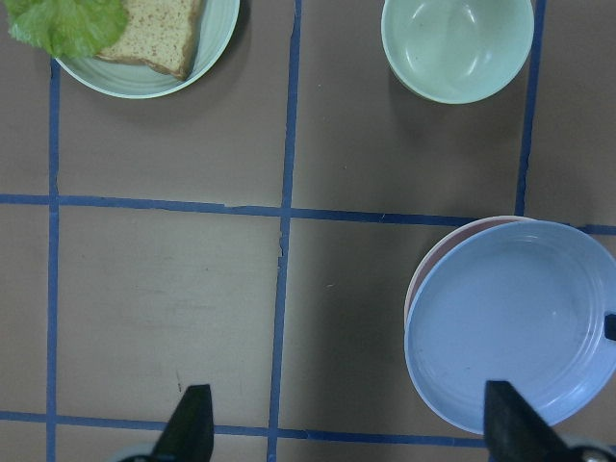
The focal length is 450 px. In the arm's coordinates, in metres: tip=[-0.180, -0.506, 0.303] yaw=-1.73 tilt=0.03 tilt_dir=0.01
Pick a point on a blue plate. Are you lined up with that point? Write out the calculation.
Blue plate: pixel (512, 307)
Where the gripper would land: (324, 263)
Offset right in the image ≈ 0.194 m
Offset up in the image ≈ -0.046 m
Image right, in the arm's axes = (cos(yaw), sin(yaw)) = (cos(-1.73), sin(-1.73)) = (-0.159, -0.987)
Image up, in the arm's axes = (-sin(yaw), cos(yaw)) = (0.987, -0.159)
Move = offset right · image right + offset up · image up = 0.194 · (-0.159, -0.987) + (-0.046) · (0.987, -0.159) = (-0.076, -0.184) m
Goal = tip + move = (-0.180, -0.506) + (-0.076, -0.184) = (-0.256, -0.690) m
Length of the move = √((-0.076)² + (-0.184)²) = 0.199 m
Lined up (within 0.02 m)? 0.199 ≥ 0.02, so no
